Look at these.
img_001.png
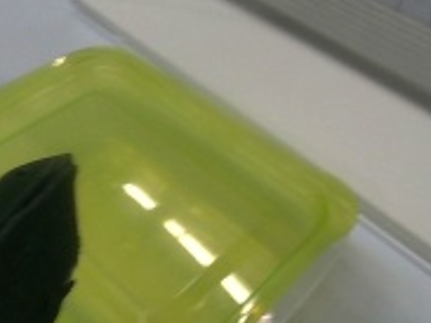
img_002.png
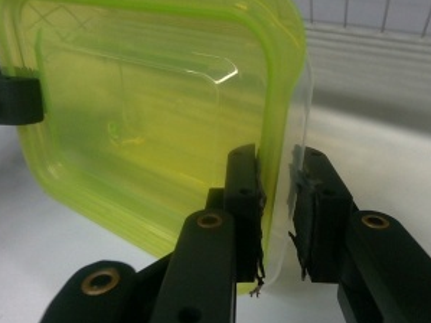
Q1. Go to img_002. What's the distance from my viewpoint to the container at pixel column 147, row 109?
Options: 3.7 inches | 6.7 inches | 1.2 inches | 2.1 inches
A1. 6.7 inches

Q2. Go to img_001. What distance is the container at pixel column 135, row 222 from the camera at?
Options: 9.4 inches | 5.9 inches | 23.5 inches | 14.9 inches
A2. 9.4 inches

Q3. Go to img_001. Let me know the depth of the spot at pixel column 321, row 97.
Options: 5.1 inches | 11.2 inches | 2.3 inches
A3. 11.2 inches

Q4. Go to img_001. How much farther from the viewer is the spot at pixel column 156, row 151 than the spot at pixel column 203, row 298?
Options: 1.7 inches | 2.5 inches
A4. 1.7 inches

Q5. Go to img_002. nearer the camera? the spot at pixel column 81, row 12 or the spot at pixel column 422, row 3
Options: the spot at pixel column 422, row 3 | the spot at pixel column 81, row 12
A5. the spot at pixel column 81, row 12

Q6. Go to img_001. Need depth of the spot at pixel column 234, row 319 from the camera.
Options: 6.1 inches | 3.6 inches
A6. 6.1 inches

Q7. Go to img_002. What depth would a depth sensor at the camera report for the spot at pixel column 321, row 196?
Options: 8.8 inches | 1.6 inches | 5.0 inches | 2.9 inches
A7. 2.9 inches

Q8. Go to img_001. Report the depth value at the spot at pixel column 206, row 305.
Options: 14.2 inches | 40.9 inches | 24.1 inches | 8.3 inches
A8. 8.3 inches

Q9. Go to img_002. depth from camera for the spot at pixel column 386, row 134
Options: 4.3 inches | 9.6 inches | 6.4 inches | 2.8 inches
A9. 6.4 inches

